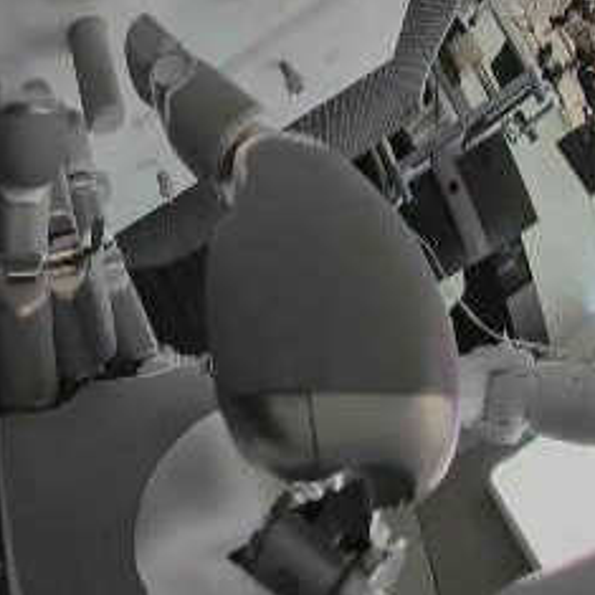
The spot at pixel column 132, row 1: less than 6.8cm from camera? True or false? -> False.
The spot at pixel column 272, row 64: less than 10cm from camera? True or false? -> False.
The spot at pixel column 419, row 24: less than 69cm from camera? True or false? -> True.
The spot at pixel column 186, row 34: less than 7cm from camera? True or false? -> False.
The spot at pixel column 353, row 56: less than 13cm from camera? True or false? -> False.
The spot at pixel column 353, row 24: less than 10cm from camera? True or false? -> False.
